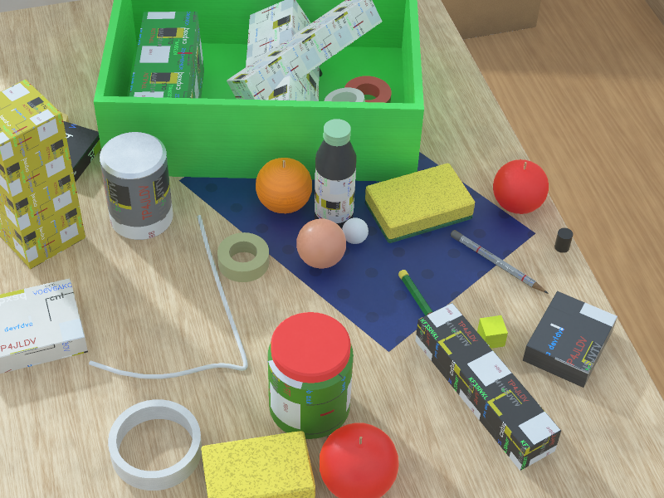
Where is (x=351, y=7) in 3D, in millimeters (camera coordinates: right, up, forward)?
(24, 299, 1509)

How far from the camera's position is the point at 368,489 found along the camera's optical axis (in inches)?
45.58

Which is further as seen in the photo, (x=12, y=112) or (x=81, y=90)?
(x=81, y=90)

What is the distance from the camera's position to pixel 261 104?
140.0 centimetres

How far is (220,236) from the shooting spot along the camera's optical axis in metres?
1.426

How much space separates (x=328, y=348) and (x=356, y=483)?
0.132 meters

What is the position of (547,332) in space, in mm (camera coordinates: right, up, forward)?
(232, -90, 1310)

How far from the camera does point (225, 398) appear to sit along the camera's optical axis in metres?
1.278

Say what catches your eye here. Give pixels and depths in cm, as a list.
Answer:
- pencil [496, 261]: 140.1 cm
- ball [355, 231]: 140.1 cm

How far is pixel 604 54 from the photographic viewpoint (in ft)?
10.147

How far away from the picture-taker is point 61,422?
4.114 ft

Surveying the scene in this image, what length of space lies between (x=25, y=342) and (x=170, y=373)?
156 mm

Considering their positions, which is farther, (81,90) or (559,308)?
(81,90)

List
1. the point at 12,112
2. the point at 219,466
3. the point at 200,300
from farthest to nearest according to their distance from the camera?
the point at 200,300 → the point at 12,112 → the point at 219,466

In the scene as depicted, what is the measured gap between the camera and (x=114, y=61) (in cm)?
147.2

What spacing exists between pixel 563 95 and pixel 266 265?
176.7 cm

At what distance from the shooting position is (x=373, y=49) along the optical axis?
1650 mm

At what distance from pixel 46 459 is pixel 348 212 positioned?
17.43 inches
